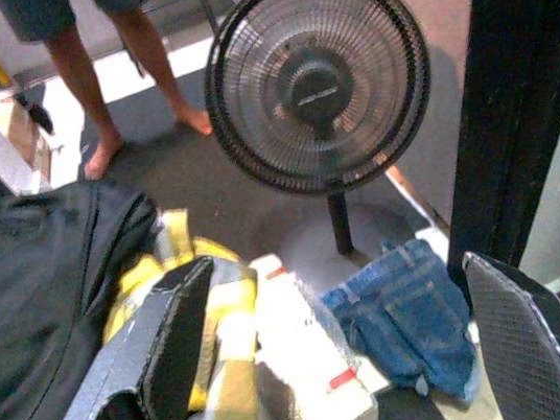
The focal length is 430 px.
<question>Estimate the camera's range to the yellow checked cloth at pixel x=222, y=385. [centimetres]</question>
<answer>The range from the camera to the yellow checked cloth at pixel x=222, y=385 is 28.2 cm.</answer>
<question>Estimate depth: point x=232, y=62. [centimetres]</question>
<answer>Relative to the camera, point x=232, y=62 sits at a depth of 60.7 cm.</answer>
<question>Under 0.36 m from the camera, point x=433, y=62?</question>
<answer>No.</answer>
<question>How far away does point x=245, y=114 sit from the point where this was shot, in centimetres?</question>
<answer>In this image, the depth of point x=245, y=114 is roughly 63.9 cm.</answer>
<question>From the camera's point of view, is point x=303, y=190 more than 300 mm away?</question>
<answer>Yes.</answer>
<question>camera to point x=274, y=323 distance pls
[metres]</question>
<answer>In this image, the depth of point x=274, y=323 is roughly 0.653 m.</answer>
